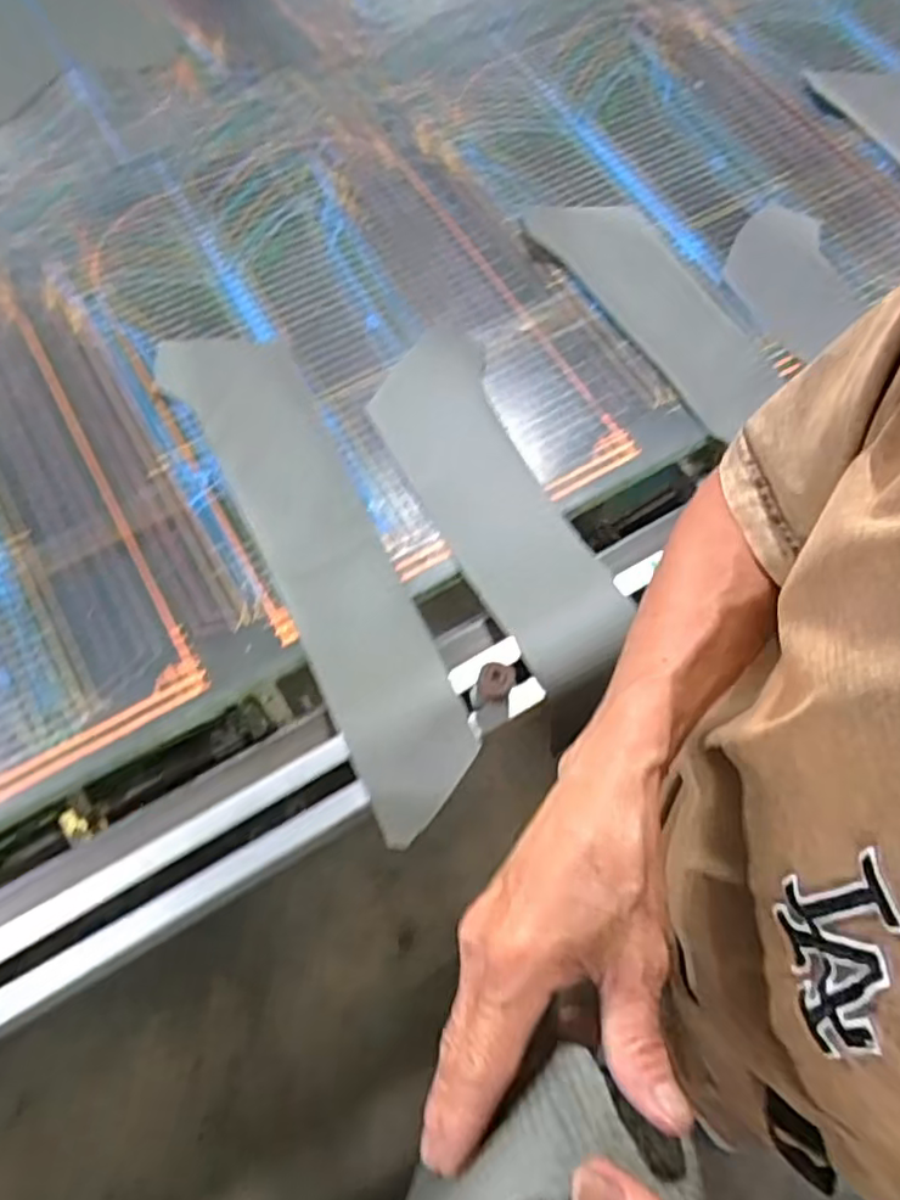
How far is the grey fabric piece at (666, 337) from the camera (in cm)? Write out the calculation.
Opposite edges: (537, 207), (743, 424)
Real size ~ 27.1 cm
Size in the image = sqrt((743 - 537)**2 + (424 - 207)**2) = 299 px
Focal length ~ 760 px
Depth = focal length * real size / size in the image = 760 * 27.1 / 299 = 68.9 cm
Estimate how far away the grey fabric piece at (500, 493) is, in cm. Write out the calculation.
Opposite edges: (406, 353), (598, 669)
Real size ~ 29.0 cm
Size in the image = sqrt((598 - 406)**2 + (669 - 353)**2) = 370 px
Depth = focal length * real size / size in the image = 760 * 29.0 / 370 = 59.6 cm
